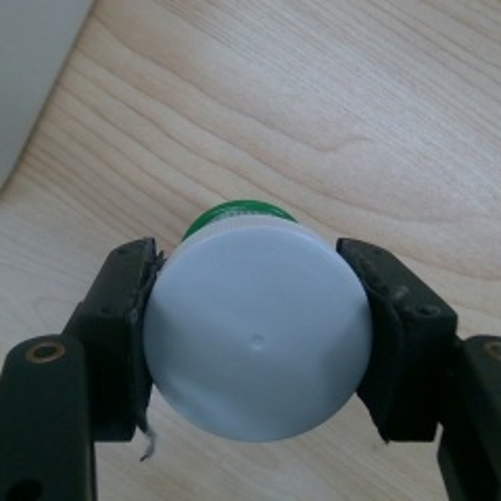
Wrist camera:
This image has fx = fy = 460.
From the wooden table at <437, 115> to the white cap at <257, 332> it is 131 mm.
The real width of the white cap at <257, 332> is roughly 41 mm.
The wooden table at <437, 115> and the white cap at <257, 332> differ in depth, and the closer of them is the white cap.
